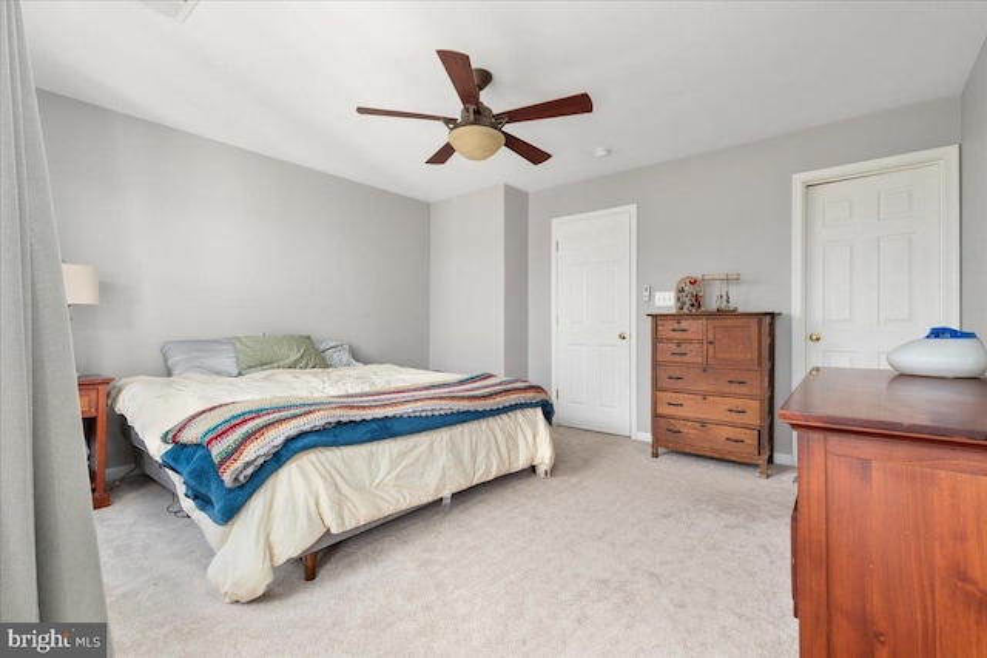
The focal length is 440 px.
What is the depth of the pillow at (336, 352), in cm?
392.4
